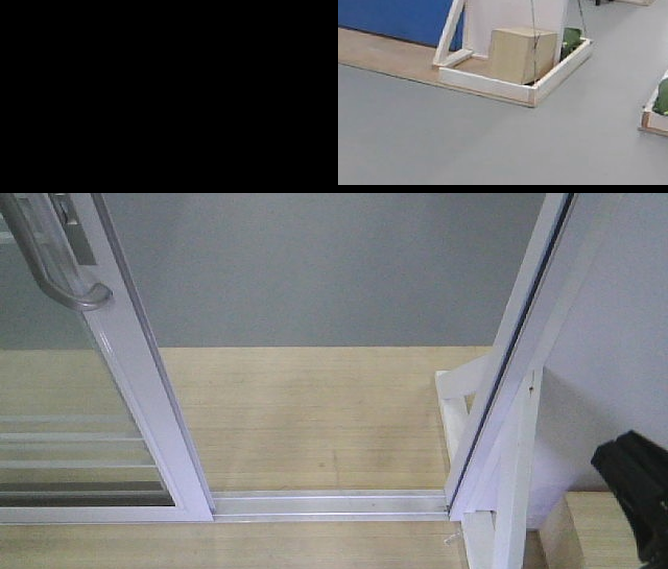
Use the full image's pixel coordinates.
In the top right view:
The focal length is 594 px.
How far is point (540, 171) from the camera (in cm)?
228.6
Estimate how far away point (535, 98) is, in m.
2.879
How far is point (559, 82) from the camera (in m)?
3.229
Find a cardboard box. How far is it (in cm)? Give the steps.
Pixel: (522, 54)
Opposite edges: (520, 84), (527, 30)
Span in pixels = √((527 - 520)² + (84 - 30)²) = 54 px
Real span ≈ 26.6 cm
Depth = focal length × real span / span in pixels = 594 × 26.6 / 54 = 292.6 cm
